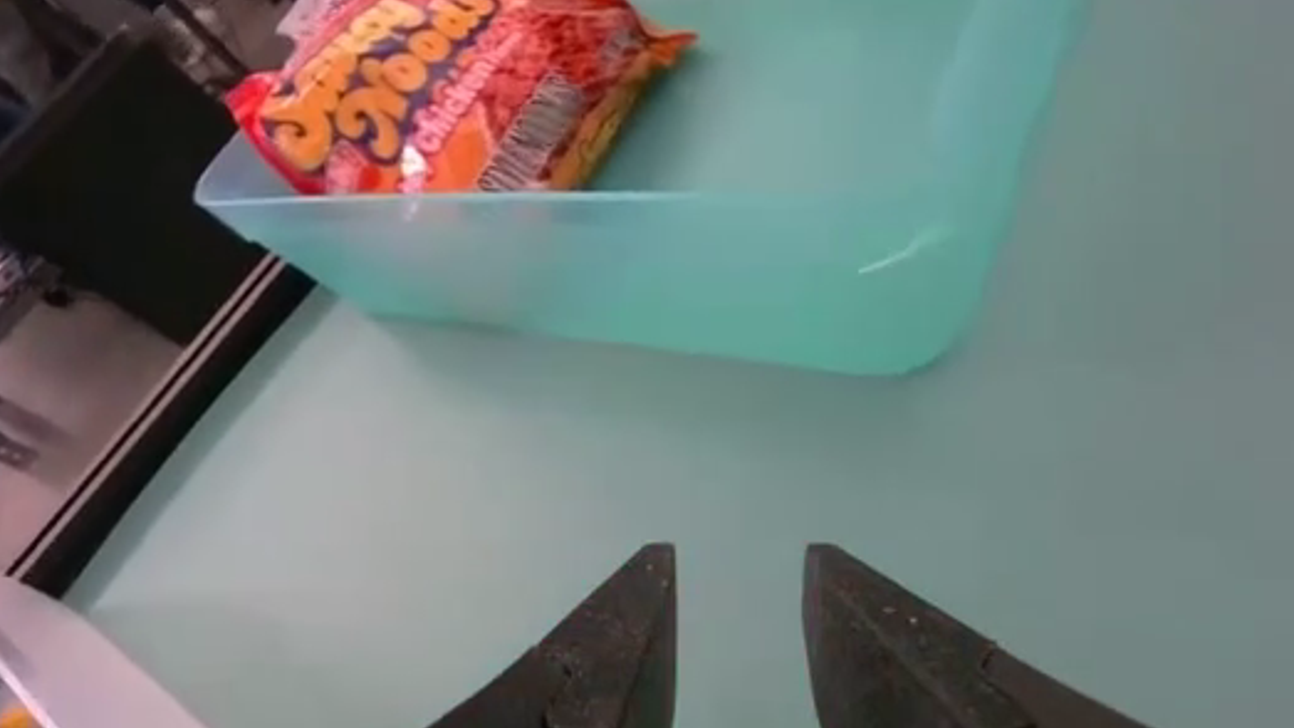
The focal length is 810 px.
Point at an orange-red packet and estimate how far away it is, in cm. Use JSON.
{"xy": [458, 85], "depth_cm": 26.2}
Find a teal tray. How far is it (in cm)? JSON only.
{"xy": [778, 234], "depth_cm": 15.2}
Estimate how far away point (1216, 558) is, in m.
0.140
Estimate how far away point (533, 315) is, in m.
0.241
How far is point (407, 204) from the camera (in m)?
0.199
